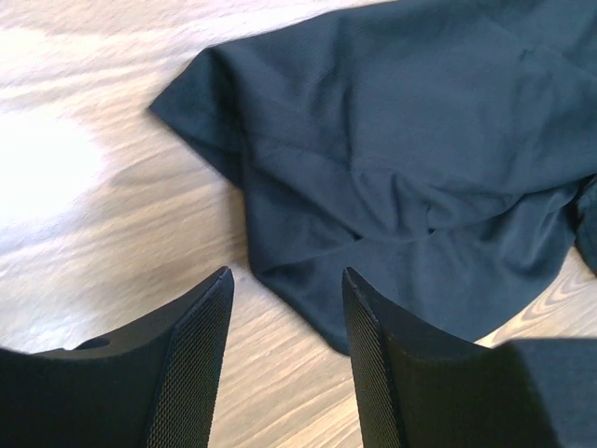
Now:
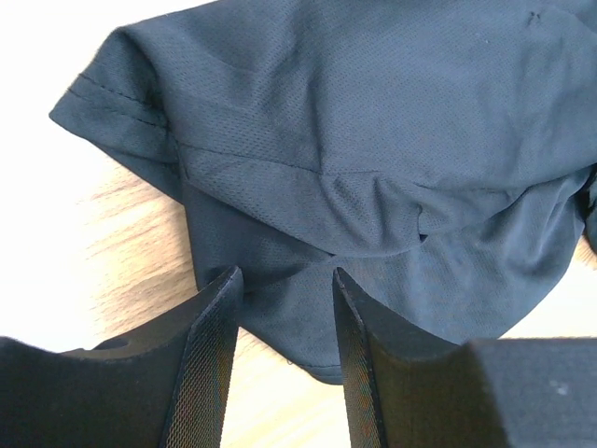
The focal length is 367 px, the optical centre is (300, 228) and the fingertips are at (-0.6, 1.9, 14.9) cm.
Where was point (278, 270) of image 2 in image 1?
[310, 248]
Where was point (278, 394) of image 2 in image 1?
[302, 361]
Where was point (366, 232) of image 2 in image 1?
[384, 219]
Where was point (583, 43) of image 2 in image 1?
[569, 77]
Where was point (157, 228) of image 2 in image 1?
[214, 205]
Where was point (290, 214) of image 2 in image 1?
[327, 196]
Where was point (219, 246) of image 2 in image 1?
[269, 222]
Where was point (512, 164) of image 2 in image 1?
[507, 174]
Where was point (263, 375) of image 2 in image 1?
[291, 342]
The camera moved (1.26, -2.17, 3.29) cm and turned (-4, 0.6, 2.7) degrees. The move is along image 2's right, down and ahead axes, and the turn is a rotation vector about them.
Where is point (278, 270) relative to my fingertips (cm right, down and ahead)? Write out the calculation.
Match in image 1: (310, 248)
Lens distortion: small
Without the rotation = (310, 248) rotated by (4, -0.6, -2.7) degrees = (306, 222)
Disparity in y = 222 - 270 = -48 px
Pixels from centre = 222 - 228 = -6 px
Depth = (focal length · move down - pixels from centre · move ahead) / disparity = (367 · (-2.17) - (-6) · 3.29) / (-48) = (-796.39 - (-19.74)) / (-48) = -776.65 / (-48) = 16.2 cm
Right of the camera = (x - centre x) · depth / focal length = (278 - 300) · 16.2 / 367 = -1.0 cm
Down from the camera = (y - centre y) · depth / focal length = (270 - 228) · 16.2 / 367 = 1.9 cm
Offset = (right, down, depth) - fingertips = (-1.0, 1.9, 16.2) - (-0.6, 1.9, 14.9) = (-0.4, 0.0, 1.3) cm
Between the fingers? maybe
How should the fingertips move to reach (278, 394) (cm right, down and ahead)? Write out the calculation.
Match in image 1: (302, 361)
Lens distortion: small
Without the rotation = (302, 361) rotated by (4, -0.6, -2.7) degrees = (304, 333)
Disparity in y = 333 - 394 = -61 px
Pixels from centre = 333 - 228 = 105 px
Depth = (focal length · move down - pixels from centre · move ahead) / disparity = (367 · (-2.17) - 105 · 3.29) / (-61) = (-796.39 - 345.45) / (-61) = -1141.84 / (-61) = 18.7 cm
Right of the camera = (x - centre x) · depth / focal length = (278 - 300) · 18.7 / 367 = -1.1 cm
Down from the camera = (y - centre y) · depth / focal length = (394 - 228) · 18.7 / 367 = 8.5 cm
Offset = (right, down, depth) - fingertips = (-1.1, 8.5, 18.7) - (-0.6, 1.9, 14.9) = (-0.5, 6.6, 3.8) cm
Between the fingers? no
